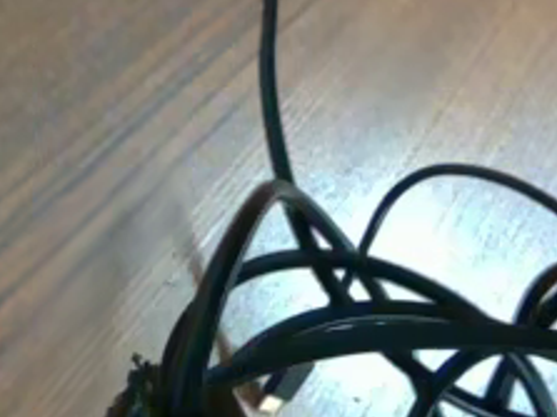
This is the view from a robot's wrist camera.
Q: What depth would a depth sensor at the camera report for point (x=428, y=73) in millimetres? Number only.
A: 353
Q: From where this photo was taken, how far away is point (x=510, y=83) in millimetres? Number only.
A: 385
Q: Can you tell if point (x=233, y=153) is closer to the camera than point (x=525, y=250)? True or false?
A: True
